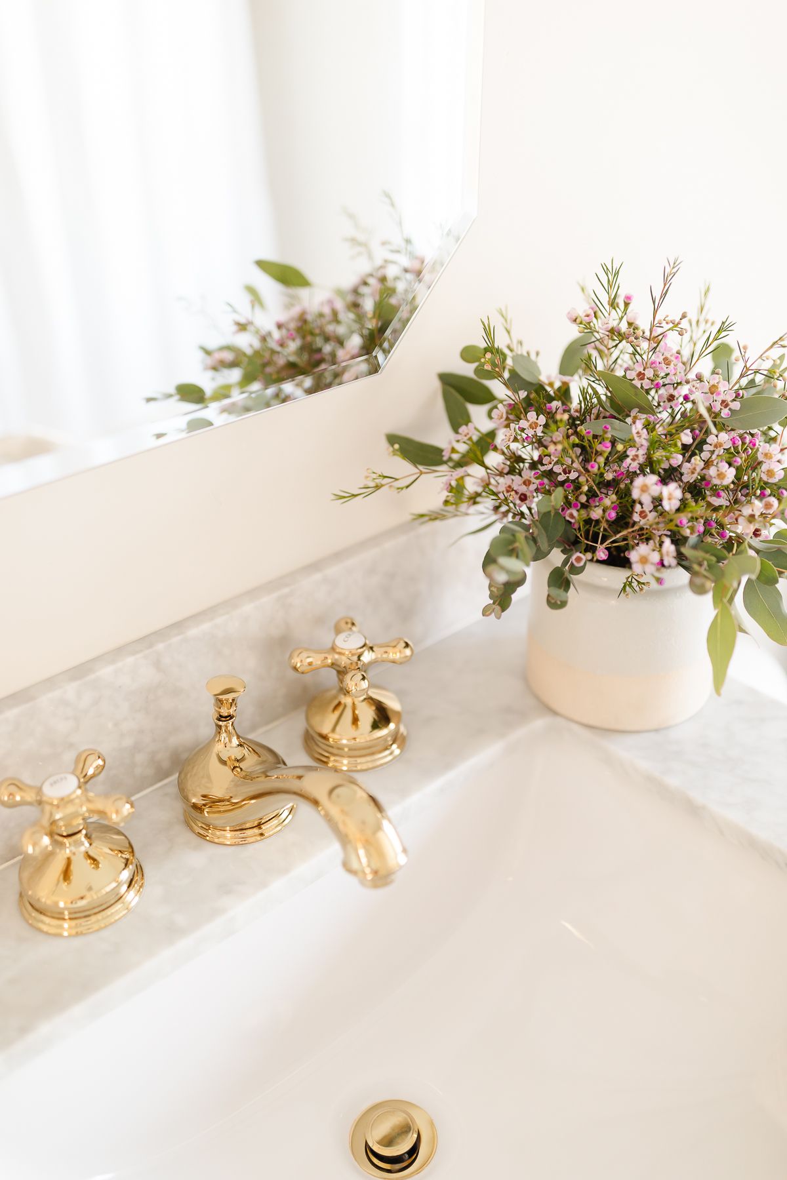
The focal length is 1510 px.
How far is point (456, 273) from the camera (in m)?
1.00
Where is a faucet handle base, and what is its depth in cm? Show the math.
Pixel: (82, 883)
Edge pixels: (23, 914), (134, 855)
Apparent size = √((134 − 23)² + (914 − 855)²) = 126 px
Physical size ≈ 7.3 cm
Depth = focal length × physical size ÷ apparent size = 1510 × 7.3 ÷ 126 = 87.5 cm
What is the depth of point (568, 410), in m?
0.94
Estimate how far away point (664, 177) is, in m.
1.10
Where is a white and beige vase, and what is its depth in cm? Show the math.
Pixel: (620, 649)
Edge pixels: (528, 637), (709, 663)
Apparent size = √((709 − 528)² + (663 − 637)²) = 183 px
Physical size ≈ 11.9 cm
Depth = focal length × physical size ÷ apparent size = 1510 × 11.9 ÷ 183 = 98.2 cm
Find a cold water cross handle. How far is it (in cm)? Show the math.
Pixel: (353, 701)
Edge pixels: (348, 617), (357, 769)
Apparent size = √((357 − 348)² + (769 − 617)²) = 152 px
Physical size ≈ 9.9 cm
Depth = focal length × physical size ÷ apparent size = 1510 × 9.9 ÷ 152 = 98.3 cm
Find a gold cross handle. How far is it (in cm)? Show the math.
Pixel: (351, 657)
Edge pixels: (289, 661), (412, 653)
Apparent size = √((412 − 289)² + (661 − 653)²) = 123 px
Physical size ≈ 7.8 cm
Depth = focal length × physical size ÷ apparent size = 1510 × 7.8 ÷ 123 = 95.8 cm
